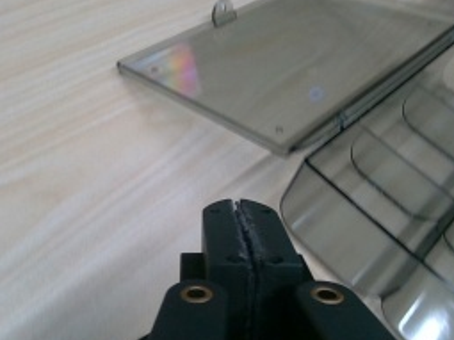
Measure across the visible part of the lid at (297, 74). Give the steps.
True size ≈ 15.5 cm
Endpoints: (127, 74), (412, 74)
Size in pixels = 412 − 127 = 285 px
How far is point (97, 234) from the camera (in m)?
0.174
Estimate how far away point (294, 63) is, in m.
0.257
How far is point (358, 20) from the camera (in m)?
0.295
